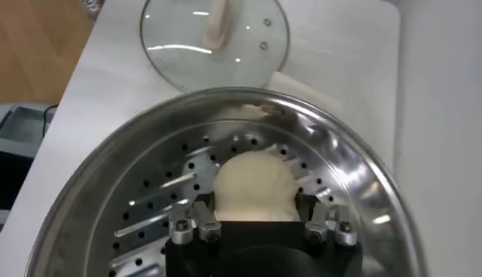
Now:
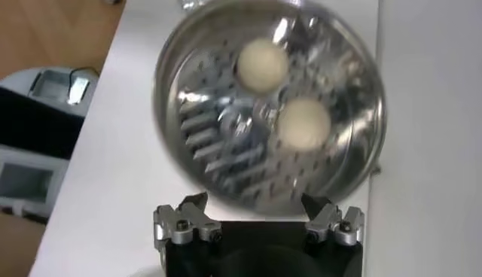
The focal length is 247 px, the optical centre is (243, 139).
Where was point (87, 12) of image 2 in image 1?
[76, 38]
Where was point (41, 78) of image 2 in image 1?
[12, 115]
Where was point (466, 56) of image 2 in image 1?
out of view
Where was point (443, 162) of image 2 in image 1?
out of view
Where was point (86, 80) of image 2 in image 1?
hidden
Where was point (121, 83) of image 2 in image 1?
[63, 169]
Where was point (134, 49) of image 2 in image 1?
[84, 121]
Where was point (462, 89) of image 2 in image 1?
out of view
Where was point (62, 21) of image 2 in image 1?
[48, 48]
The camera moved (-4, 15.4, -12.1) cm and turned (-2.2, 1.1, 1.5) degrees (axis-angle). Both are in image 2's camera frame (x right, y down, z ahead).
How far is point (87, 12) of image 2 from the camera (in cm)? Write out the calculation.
Match in image 1: (76, 38)
Lens distortion: small
Without the rotation = (76, 38) rotated by (2.2, -1.1, -1.5) degrees = (63, 30)
Parallax in x = 63 − 87 = -24 px
Pixels from centre = 63 − 243 = -180 px
Depth = (focal length × move right − pixels from centre × move ahead) / parallax = (247 × (-4) − (-180) × (-12.1)) / (-24) = (-988 − 2178) / (-24) = -3166 / (-24) = 131.9 cm
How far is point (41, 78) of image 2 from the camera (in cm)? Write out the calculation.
Match in image 1: (12, 115)
Lens distortion: small
Without the rotation = (12, 115) rotated by (2.2, -1.1, -1.5) degrees = (1, 111)
Parallax in x = 1 − 41 = -40 px
Pixels from centre = 1 − 243 = -242 px
Depth = (focal length × move right − pixels from centre × move ahead) / parallax = (247 × (-4) − (-242) × (-12.1)) / (-40) = (-988 − 2928.2) / (-40) = -3916.2 / (-40) = 97.9 cm
